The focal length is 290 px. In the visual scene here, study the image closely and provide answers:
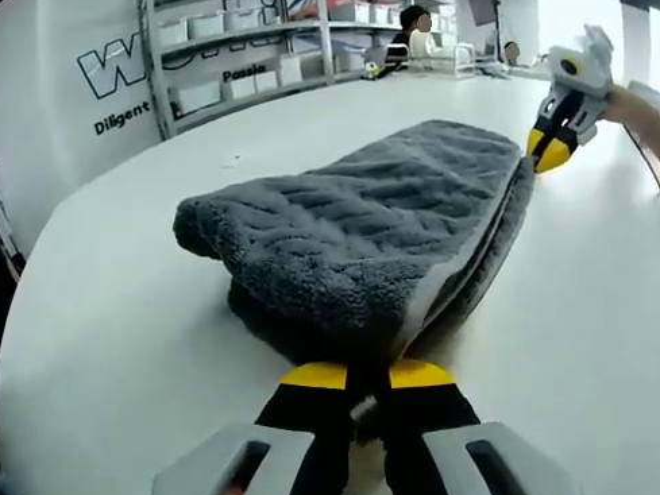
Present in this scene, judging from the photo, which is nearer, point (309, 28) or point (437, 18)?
point (309, 28)

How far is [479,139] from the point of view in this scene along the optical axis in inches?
10.99

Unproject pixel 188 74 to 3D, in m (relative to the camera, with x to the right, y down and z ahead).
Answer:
(-1.330, -1.498, 1.997)

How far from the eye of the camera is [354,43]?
3.00 meters

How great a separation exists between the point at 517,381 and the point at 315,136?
0.46m

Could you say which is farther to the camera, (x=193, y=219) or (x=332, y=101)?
(x=332, y=101)

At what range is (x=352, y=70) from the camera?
270.8 centimetres

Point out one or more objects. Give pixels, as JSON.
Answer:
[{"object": "grey towel", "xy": [373, 212]}]

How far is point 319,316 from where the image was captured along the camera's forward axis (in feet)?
0.33

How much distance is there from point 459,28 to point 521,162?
5.76 meters

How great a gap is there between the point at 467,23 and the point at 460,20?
0.14m

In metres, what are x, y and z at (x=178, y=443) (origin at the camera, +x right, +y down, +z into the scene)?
(-0.082, 0.101, 0.107)

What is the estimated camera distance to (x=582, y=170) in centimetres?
24.9

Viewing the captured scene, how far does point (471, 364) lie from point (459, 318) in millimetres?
29

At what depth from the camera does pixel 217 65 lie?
2.14 metres

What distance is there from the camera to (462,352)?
126mm

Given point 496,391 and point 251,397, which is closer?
point 496,391

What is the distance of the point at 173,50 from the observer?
143.1 cm
